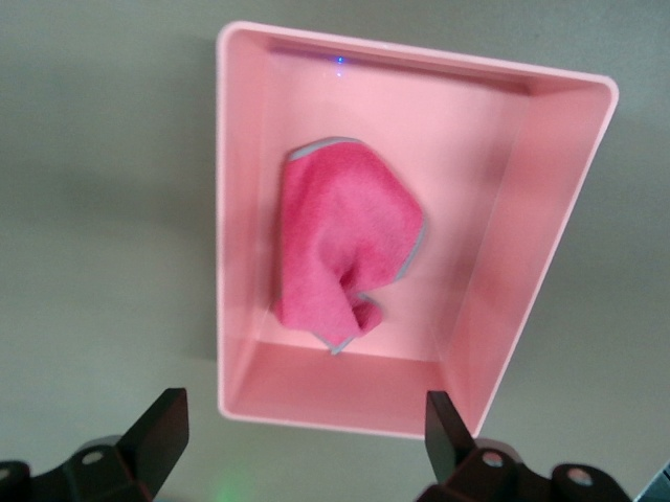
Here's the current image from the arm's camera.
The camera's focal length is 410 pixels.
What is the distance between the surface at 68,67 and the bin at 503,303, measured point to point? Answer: 422 millimeters
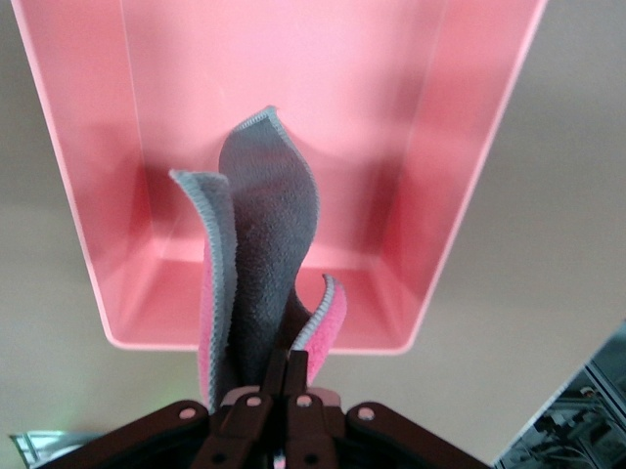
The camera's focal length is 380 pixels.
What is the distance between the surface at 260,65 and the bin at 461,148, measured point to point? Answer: 156 millimeters
